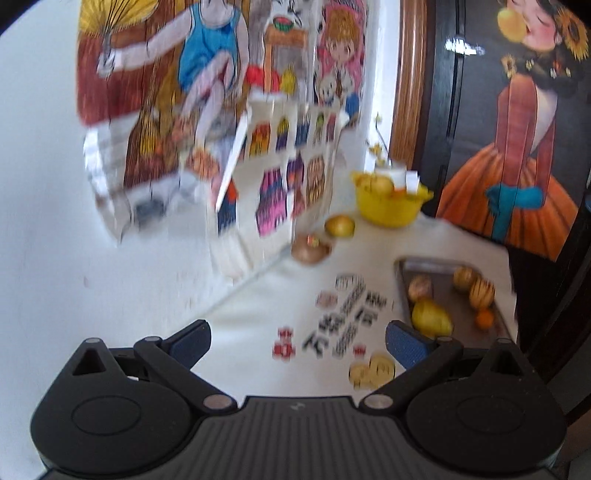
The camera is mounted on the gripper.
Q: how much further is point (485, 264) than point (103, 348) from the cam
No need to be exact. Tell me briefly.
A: Around 482 mm deeper.
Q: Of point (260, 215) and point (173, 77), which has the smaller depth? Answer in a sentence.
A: It's point (173, 77).
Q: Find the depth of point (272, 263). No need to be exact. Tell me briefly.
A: Roughly 513 mm.
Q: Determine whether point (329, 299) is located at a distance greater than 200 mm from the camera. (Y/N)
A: Y
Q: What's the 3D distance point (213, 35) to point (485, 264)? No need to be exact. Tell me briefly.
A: About 702 mm.
